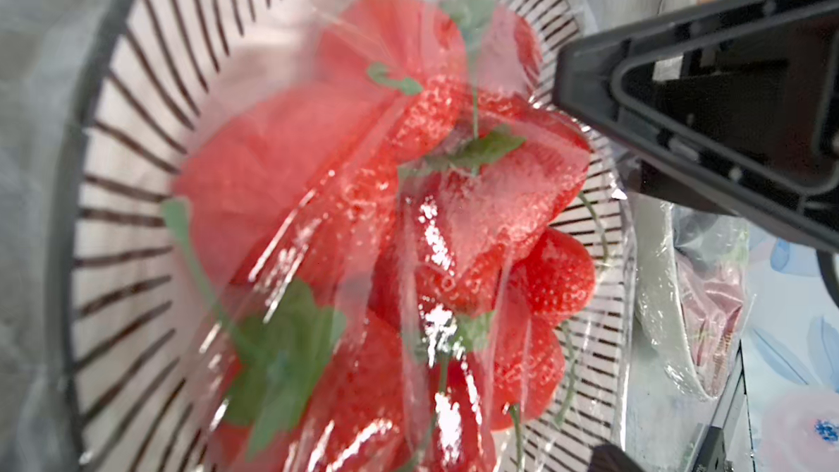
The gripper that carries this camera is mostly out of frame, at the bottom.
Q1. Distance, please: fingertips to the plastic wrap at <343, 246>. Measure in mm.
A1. Something like 42 millimeters.

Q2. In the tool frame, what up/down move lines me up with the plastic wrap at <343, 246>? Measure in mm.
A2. Go 38 millimeters up.

